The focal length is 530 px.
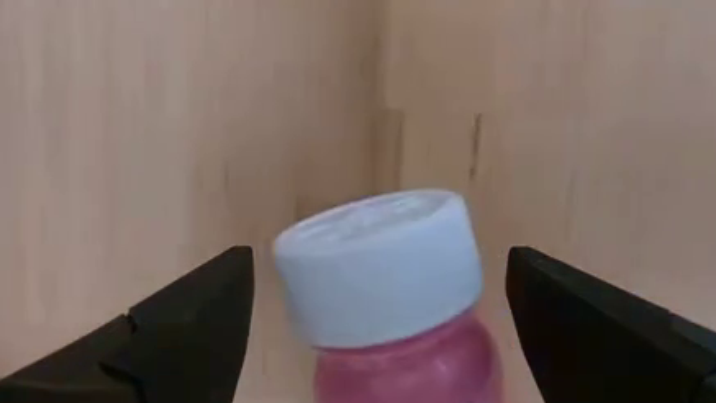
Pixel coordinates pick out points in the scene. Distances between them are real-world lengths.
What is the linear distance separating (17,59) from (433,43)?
3.91 inches

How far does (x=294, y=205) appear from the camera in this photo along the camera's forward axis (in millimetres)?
126

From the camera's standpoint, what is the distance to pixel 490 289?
0.419 feet

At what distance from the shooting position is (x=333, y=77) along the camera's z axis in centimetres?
12.0

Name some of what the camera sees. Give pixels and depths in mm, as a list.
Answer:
- pink bottle (400, 312): 92 mm

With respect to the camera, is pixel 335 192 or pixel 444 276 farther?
pixel 335 192

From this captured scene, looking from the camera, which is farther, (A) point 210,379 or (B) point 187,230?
(B) point 187,230

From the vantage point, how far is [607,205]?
0.122 metres

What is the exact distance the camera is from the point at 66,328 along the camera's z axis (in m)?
0.136

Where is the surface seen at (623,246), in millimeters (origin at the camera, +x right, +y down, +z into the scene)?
(60, 10, 124)

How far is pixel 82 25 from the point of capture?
0.121 metres

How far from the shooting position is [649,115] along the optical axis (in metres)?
0.118

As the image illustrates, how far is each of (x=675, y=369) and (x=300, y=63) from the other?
0.298ft

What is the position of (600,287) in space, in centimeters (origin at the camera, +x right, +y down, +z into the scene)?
(3.9, 1.4, 8.7)

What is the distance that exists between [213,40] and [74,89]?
0.120ft

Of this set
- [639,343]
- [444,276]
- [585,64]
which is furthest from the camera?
[585,64]

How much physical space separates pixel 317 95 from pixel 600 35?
6.3 centimetres

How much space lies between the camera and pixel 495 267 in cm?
12.7
